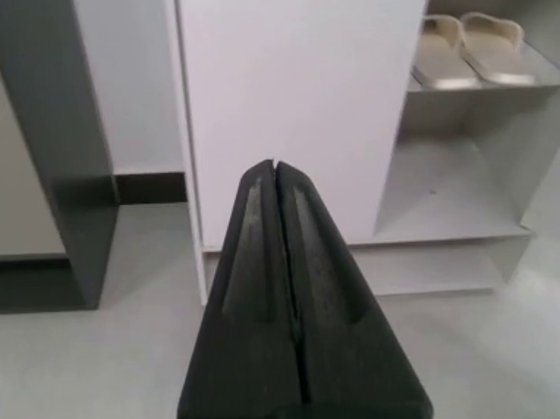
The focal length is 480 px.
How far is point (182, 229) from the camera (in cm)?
98.4
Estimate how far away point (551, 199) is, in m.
0.709
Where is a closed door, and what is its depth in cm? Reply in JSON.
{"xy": [298, 60], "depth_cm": 55.2}
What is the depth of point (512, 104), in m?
0.795
